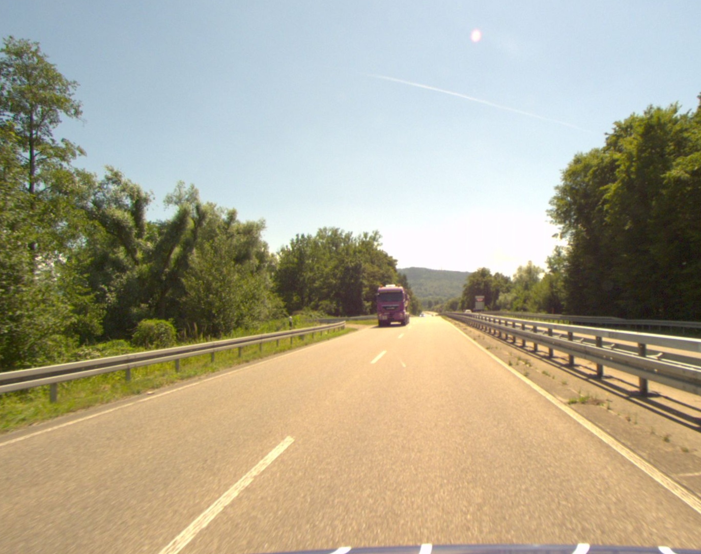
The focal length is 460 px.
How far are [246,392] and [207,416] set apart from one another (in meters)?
2.20

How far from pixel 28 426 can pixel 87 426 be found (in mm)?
751

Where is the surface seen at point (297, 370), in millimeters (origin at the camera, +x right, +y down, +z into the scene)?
(-1381, 2666, 13229)

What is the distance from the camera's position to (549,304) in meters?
65.0

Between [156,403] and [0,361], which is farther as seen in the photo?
[0,361]

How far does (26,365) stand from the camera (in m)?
11.5

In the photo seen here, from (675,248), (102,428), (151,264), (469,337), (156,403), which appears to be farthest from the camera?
(151,264)

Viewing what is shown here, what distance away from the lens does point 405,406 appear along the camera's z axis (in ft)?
25.2

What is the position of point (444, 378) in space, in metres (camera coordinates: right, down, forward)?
(2.25, 2.38, 10.51)

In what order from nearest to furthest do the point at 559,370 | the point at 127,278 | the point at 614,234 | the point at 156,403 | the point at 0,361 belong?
the point at 156,403
the point at 559,370
the point at 0,361
the point at 614,234
the point at 127,278

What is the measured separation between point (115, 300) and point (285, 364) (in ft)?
122

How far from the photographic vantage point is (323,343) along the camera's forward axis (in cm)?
2373

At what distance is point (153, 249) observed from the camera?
48.9 m

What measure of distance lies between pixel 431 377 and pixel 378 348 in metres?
8.79

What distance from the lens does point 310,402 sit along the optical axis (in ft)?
28.3

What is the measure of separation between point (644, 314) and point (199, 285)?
30385mm

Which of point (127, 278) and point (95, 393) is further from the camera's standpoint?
point (127, 278)

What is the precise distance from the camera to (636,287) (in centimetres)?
3281

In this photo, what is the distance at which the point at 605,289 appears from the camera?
3744 centimetres

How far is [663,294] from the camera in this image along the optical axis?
29.6m

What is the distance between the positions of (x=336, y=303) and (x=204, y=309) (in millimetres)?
49622

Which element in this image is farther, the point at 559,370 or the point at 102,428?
the point at 559,370

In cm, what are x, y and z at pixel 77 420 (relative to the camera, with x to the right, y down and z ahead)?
(-440, 242, 838)
